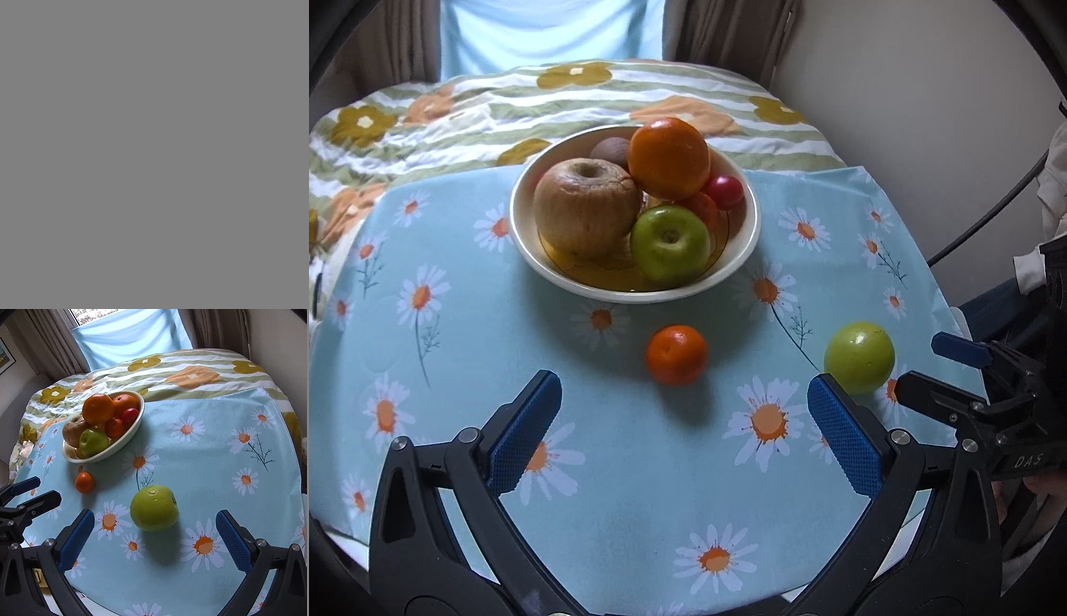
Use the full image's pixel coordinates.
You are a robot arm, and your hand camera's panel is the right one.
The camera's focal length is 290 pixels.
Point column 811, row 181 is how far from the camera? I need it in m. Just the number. 0.330
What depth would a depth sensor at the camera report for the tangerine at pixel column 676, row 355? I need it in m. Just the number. 0.157
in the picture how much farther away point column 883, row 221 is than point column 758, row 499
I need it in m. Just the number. 0.184
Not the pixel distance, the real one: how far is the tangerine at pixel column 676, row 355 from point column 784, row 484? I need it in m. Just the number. 0.116
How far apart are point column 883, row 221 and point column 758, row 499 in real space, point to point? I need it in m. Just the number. 0.370
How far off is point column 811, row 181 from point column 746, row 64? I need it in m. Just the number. 1.233
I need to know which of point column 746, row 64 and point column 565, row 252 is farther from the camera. point column 746, row 64
